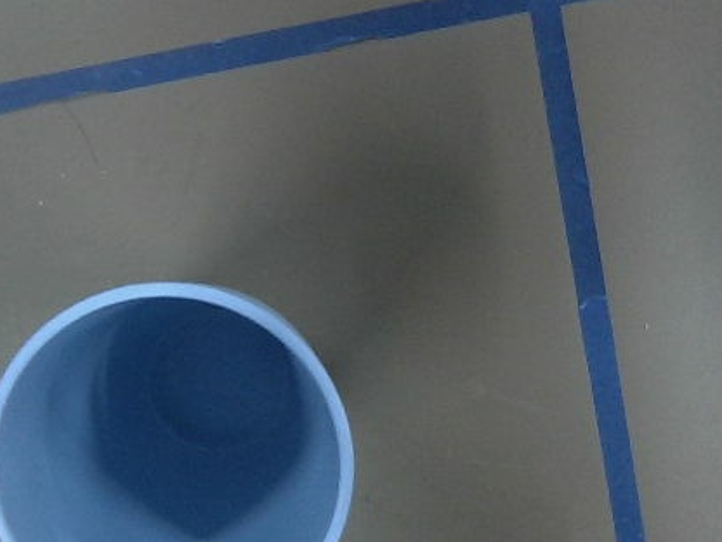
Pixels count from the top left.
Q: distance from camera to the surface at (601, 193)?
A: 27.2 cm
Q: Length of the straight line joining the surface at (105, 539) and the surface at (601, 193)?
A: 18.7 cm
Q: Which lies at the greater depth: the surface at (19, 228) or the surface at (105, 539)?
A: the surface at (19, 228)
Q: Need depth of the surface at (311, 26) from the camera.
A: 26.4 cm
